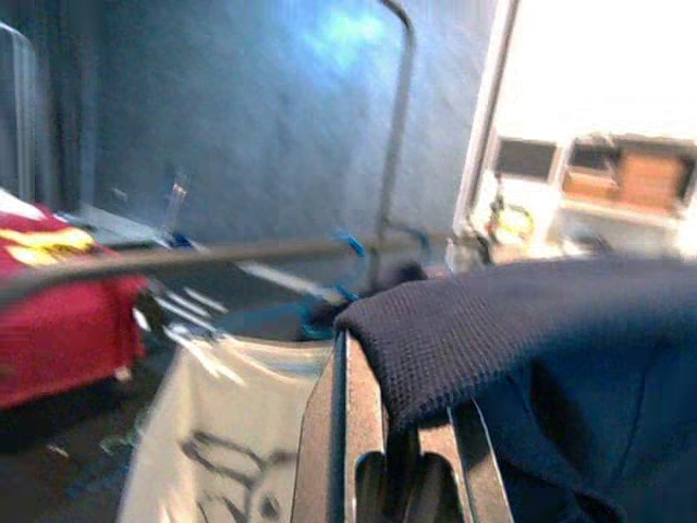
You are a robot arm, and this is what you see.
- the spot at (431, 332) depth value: 8.1 cm
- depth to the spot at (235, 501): 53.6 cm
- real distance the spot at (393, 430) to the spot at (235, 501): 55.6 cm
